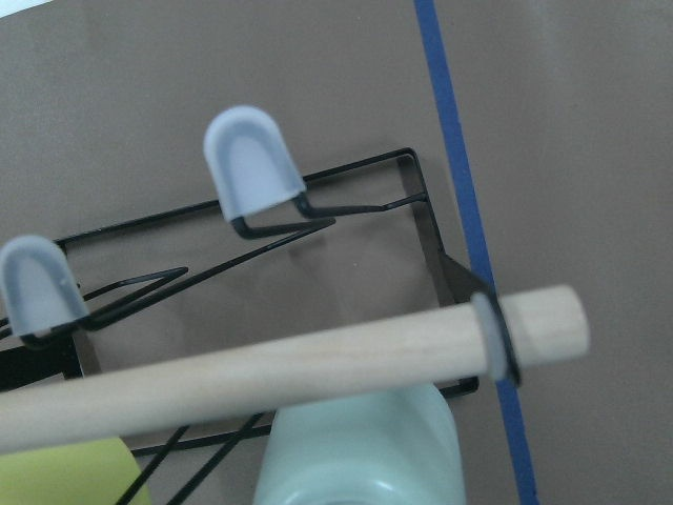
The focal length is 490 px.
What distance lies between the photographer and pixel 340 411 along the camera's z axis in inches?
5.71

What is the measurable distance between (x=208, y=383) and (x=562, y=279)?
216mm

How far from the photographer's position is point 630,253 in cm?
25.2

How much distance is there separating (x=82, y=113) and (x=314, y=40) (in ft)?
0.480

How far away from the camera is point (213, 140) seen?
117mm

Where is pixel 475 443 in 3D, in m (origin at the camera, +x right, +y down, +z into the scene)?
(0.076, 0.104, 0.268)

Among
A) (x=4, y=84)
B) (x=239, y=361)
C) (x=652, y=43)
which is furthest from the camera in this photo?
(x=4, y=84)

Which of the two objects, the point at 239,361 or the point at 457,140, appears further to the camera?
the point at 457,140

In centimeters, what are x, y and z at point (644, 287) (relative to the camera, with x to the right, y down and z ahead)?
(15.9, 1.7, 25.2)

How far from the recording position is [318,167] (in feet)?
0.898

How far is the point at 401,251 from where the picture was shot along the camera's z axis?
26.9 centimetres

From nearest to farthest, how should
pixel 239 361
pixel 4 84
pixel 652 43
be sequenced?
pixel 239 361, pixel 652 43, pixel 4 84

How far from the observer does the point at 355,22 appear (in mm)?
267

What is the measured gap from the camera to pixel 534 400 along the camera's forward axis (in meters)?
0.262

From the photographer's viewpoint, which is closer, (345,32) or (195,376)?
(195,376)

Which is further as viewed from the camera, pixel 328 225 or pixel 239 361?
pixel 328 225

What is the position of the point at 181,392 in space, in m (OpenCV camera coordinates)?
(-0.032, 0.028, 0.099)

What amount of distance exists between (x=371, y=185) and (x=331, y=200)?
2.4 centimetres

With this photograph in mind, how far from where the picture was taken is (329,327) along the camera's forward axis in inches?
10.83

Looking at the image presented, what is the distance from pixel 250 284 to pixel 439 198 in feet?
0.382

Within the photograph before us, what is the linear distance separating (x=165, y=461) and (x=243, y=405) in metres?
0.232

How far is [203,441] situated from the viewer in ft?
0.943

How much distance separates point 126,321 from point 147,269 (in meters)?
0.034
